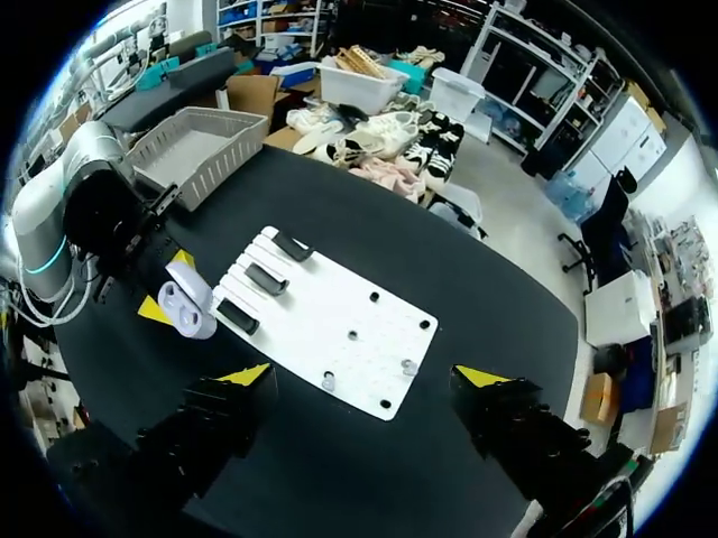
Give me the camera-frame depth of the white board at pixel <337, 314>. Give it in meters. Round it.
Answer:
Approx. 0.31m.
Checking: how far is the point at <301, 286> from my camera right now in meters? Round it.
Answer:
Approx. 0.31m.
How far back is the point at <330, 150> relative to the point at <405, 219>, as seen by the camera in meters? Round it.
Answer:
Approx. 0.30m.
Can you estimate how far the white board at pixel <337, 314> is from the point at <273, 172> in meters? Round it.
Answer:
Approx. 0.31m.
